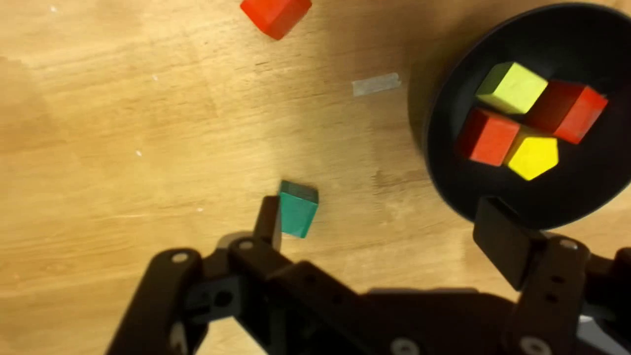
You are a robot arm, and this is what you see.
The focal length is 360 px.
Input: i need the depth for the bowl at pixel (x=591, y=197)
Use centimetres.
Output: 29.1 centimetres
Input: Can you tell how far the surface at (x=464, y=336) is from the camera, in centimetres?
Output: 8.1 centimetres
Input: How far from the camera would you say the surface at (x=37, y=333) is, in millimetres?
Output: 425 millimetres
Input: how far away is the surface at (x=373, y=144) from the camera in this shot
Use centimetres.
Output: 33.4 centimetres
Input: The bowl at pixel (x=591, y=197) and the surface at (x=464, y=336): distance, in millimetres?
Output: 282 millimetres
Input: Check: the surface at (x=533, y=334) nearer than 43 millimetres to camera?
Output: No
